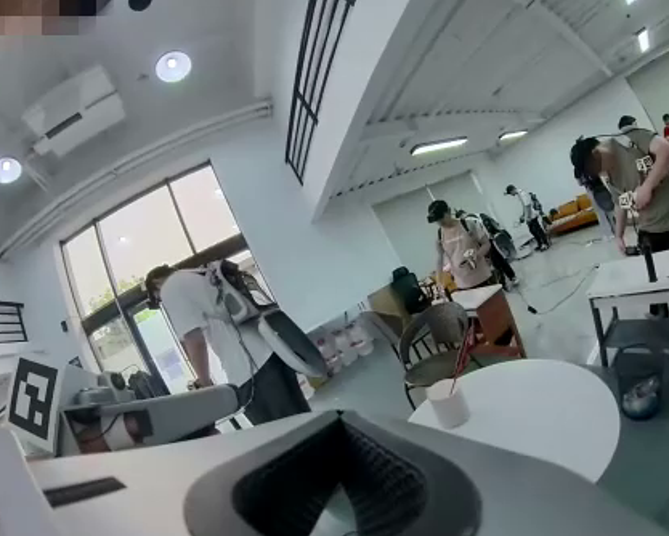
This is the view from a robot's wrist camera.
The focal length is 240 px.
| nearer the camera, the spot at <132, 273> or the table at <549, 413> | The table at <549, 413> |
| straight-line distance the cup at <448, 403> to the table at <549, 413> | 0.23 m |
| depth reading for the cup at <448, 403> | 0.47 m |
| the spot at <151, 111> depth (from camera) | 3.40 m |
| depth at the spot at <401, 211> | 5.19 m |
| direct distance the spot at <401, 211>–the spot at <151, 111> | 5.25 m |
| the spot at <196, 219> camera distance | 4.34 m |
